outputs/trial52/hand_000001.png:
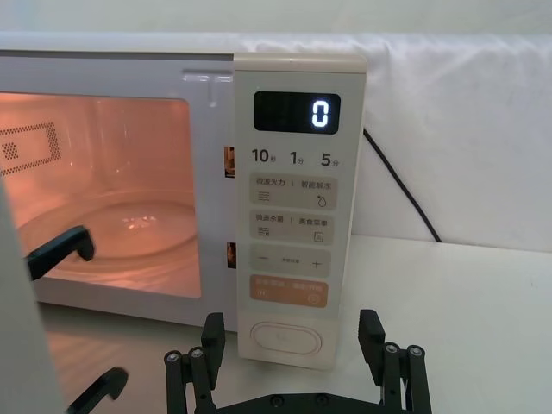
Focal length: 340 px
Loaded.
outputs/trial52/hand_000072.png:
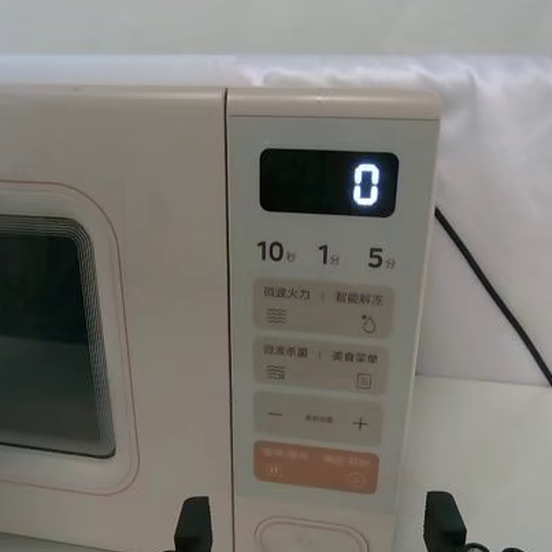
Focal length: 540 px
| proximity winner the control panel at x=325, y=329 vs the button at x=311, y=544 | the control panel |
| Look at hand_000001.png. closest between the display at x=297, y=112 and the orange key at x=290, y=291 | the display |
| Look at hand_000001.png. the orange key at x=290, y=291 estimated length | 5.7 centimeters |
